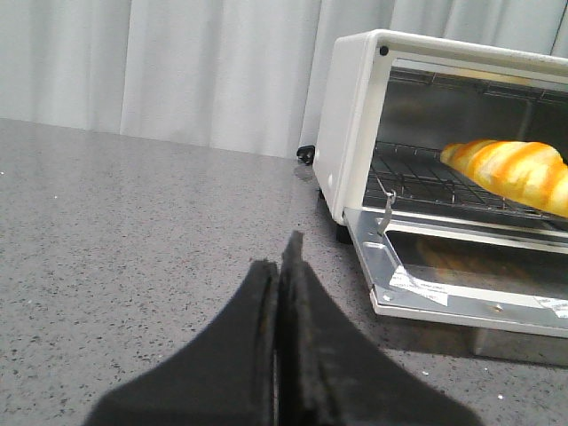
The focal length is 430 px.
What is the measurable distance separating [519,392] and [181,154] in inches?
22.22

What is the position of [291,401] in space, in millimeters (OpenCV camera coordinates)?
(1, 37, 78)

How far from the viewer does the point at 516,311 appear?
0.287m

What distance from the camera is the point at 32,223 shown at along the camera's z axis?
38.4 centimetres

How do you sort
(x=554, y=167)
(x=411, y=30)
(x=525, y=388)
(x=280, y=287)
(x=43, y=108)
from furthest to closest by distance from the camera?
(x=43, y=108) > (x=411, y=30) > (x=554, y=167) > (x=525, y=388) > (x=280, y=287)

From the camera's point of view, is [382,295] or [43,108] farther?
[43,108]

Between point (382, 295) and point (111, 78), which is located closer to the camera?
point (382, 295)

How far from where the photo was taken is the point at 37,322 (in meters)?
0.259

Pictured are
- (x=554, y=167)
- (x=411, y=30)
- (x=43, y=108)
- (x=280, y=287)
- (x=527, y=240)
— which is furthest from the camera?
(x=43, y=108)

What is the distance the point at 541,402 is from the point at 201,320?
0.210 metres

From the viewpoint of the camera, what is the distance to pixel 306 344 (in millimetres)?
78

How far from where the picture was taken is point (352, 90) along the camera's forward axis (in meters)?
0.397

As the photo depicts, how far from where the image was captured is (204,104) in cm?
75.4

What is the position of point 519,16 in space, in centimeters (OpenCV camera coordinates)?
(36.5, -27.5, 68.2)

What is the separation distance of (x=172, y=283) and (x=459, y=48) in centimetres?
29.6

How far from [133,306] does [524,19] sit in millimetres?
706

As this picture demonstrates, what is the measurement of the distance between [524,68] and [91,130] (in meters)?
0.661

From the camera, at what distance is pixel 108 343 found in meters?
0.250

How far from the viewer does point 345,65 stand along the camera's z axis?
45.5cm

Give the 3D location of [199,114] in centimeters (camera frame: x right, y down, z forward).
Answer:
(-14.9, -13.8, 75.9)

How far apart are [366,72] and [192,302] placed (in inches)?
9.21

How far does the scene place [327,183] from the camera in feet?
1.547

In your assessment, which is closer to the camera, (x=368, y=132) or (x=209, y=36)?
(x=368, y=132)
